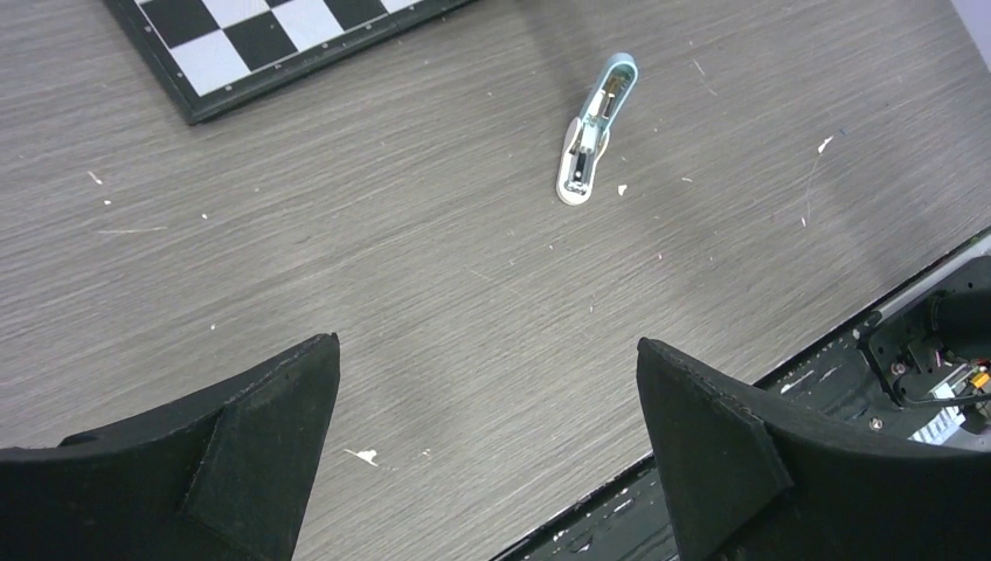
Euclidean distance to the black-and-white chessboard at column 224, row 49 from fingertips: 303 millimetres
